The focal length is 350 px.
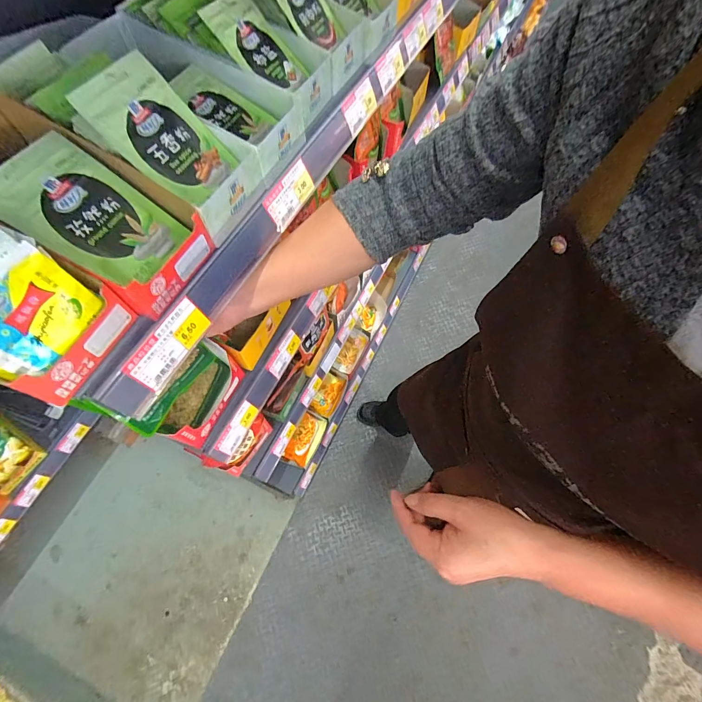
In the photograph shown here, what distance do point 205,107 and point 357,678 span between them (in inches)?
57.33

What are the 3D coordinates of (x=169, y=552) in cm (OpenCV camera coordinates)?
(-61.8, 68.4, 118.9)

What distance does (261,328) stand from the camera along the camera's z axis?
528mm

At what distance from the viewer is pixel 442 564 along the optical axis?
0.28 metres

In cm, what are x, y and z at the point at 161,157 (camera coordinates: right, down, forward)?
(-15.9, -16.2, 29.2)

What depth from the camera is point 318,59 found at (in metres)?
0.41

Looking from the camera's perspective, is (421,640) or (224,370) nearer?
(224,370)

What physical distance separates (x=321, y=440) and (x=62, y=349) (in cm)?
92.4

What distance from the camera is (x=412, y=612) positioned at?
1150 millimetres

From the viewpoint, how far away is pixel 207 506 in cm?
122.7

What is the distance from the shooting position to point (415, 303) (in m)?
1.69

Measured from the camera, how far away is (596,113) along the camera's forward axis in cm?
21.2

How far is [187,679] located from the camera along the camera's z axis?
3.415ft

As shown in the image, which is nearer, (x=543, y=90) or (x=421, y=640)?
(x=543, y=90)

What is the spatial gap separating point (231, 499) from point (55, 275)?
3.896 ft

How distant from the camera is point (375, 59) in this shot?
0.47m

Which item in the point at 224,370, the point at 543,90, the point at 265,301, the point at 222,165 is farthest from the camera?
the point at 224,370

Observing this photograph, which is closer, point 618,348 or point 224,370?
point 618,348

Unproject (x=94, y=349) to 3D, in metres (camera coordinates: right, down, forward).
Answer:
(-0.190, -0.001, 0.259)

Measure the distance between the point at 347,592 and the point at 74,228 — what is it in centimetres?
127.1

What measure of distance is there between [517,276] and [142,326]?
0.30 meters

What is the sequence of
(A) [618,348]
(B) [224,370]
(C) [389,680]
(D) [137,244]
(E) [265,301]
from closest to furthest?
(A) [618,348] < (D) [137,244] < (E) [265,301] < (B) [224,370] < (C) [389,680]

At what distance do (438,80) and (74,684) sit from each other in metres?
2.02
